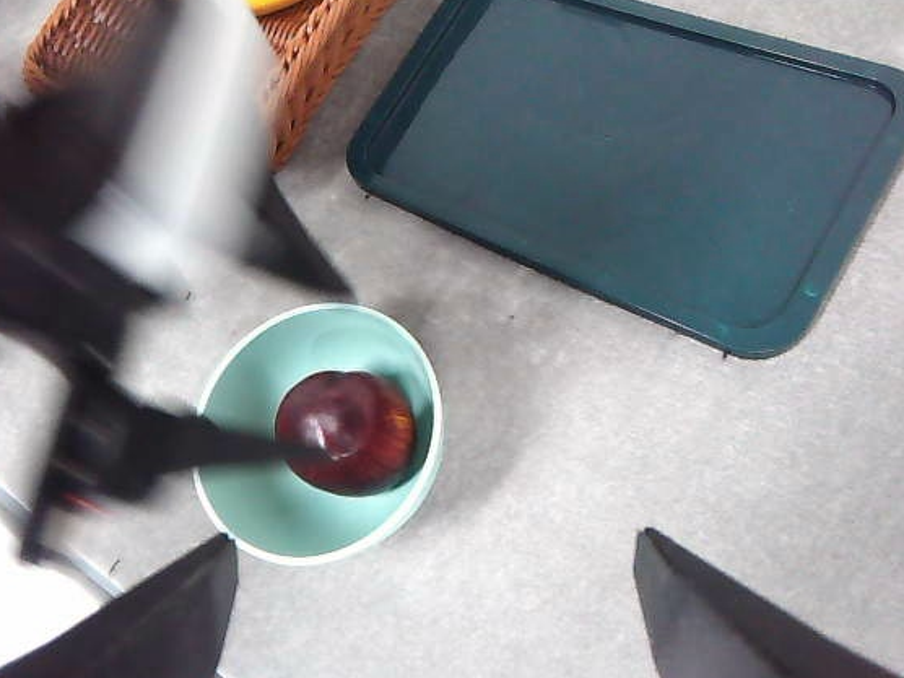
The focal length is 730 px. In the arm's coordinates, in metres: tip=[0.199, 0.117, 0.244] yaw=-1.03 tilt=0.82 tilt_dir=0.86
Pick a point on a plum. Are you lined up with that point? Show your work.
Plum: pixel (345, 431)
Where the gripper would land if lowered straight down: (593, 638)
Offset right in the image ≈ -0.092 m
Offset up in the image ≈ 0.081 m
Image right, in the arm's axes = (cos(yaw), sin(yaw)) = (cos(-1.03), sin(-1.03)) = (0.515, -0.857)
Image up, in the arm's axes = (-sin(yaw), cos(yaw)) = (0.857, 0.515)
Move = offset right × image right + offset up × image up = -0.092 × (0.515, -0.857) + 0.081 × (0.857, 0.515) = (0.022, 0.121) m
Goal = tip + move = (0.199, 0.117) + (0.022, 0.121) = (0.221, 0.238) m
Length of the move = √(0.022² + 0.121²) = 0.123 m
Lined up (within 0.02 m)? 0.123 ≥ 0.02, so no
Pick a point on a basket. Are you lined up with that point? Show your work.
Basket: pixel (334, 30)
Where the gripper would land if lowered straight down: (593, 638)
Offset right in the image ≈ -0.107 m
Offset up in the image ≈ 0.305 m
Image right, in the arm's axes = (cos(yaw), sin(yaw)) = (cos(-1.03), sin(-1.03)) = (0.515, -0.857)
Image up, in the arm's axes = (-sin(yaw), cos(yaw)) = (0.857, 0.515)
Move = offset right × image right + offset up × image up = -0.107 × (0.515, -0.857) + 0.305 × (0.857, 0.515) = (0.206, 0.249) m
Goal = tip + move = (0.199, 0.117) + (0.206, 0.249) = (0.405, 0.366) m
Length of the move = √(0.206² + 0.249²) = 0.323 m
Lined up (within 0.02 m)? 0.323 ≥ 0.02, so no
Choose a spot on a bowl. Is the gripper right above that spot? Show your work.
Bowl: pixel (252, 535)
Where the gripper would land if lowered straight down: (593, 638)
Offset right in the image ≈ -0.148 m
Offset up in the image ≈ 0.043 m
Image right, in the arm's axes = (cos(yaw), sin(yaw)) = (cos(-1.03), sin(-1.03)) = (0.515, -0.857)
Image up, in the arm's axes = (-sin(yaw), cos(yaw)) = (0.857, 0.515)
Move = offset right × image right + offset up × image up = -0.148 × (0.515, -0.857) + 0.043 × (0.857, 0.515) = (-0.039, 0.149) m
Goal = tip + move = (0.199, 0.117) + (-0.039, 0.149) = (0.160, 0.266) m
Length of the move = √((-0.039)² + 0.149²) = 0.154 m
Lined up (within 0.02 m)? 0.154 ≥ 0.02, so no
